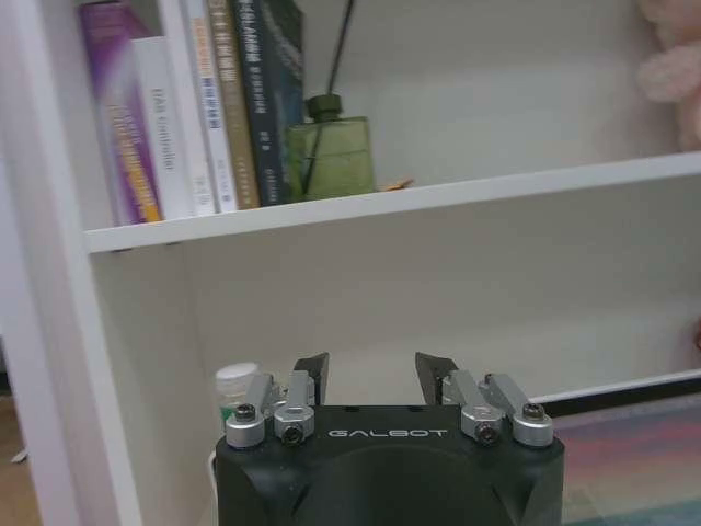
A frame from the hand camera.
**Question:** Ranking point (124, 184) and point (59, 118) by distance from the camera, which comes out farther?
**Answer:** point (124, 184)

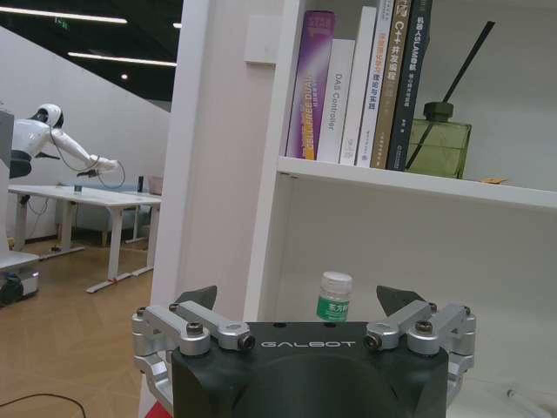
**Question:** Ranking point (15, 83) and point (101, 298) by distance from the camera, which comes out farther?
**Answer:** point (15, 83)

